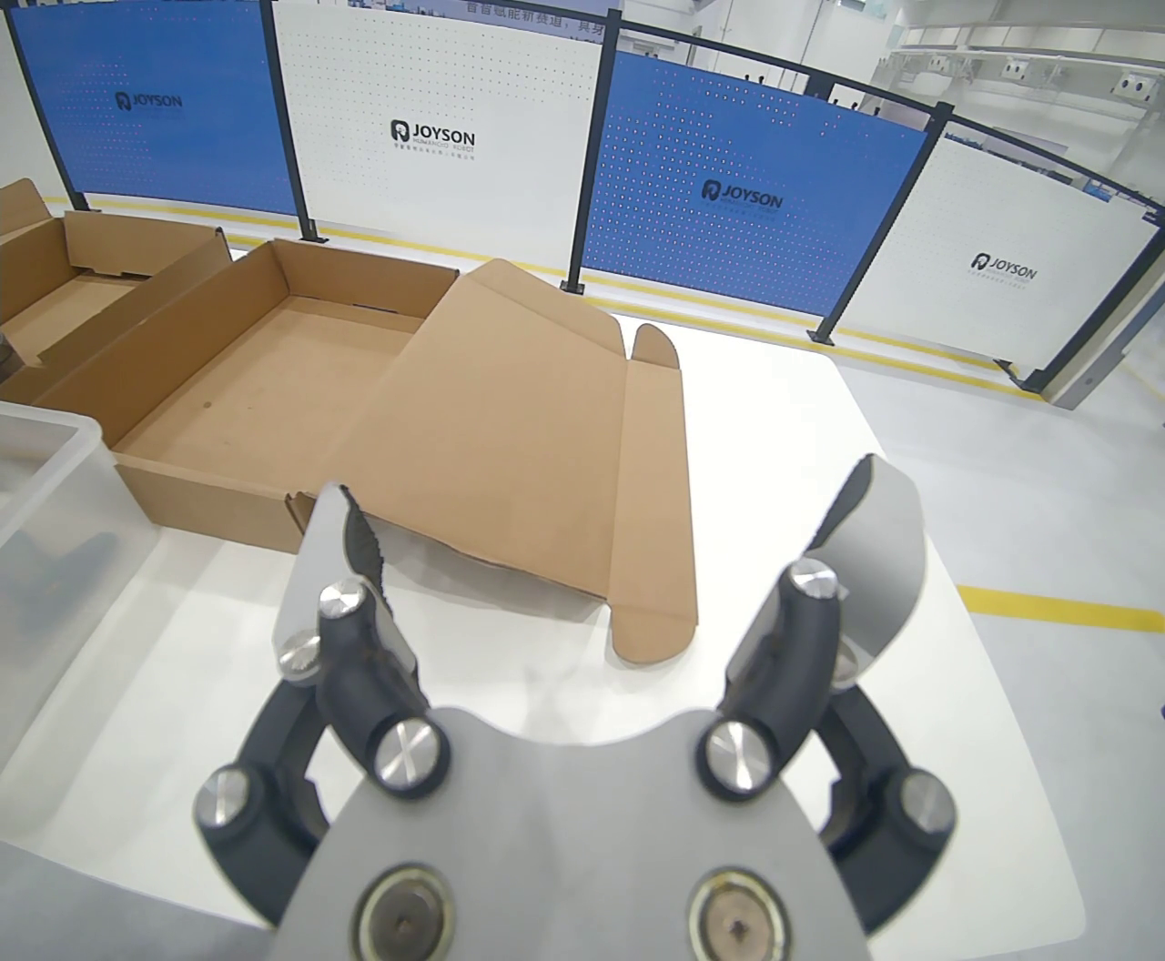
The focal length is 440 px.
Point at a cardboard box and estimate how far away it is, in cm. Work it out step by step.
Position in the image: (487, 415)
Endpoints: (128, 332), (689, 497)
Size in the image = sqrt((689 - 128)**2 + (497 - 332)**2) = 585 px
True size ~ 48.6 cm
Depth = focal length * true size / size in the image = 440 * 48.6 / 585 = 36.6 cm
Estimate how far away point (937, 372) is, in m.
2.465
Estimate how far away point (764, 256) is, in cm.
228.0
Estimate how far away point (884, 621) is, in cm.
7.9
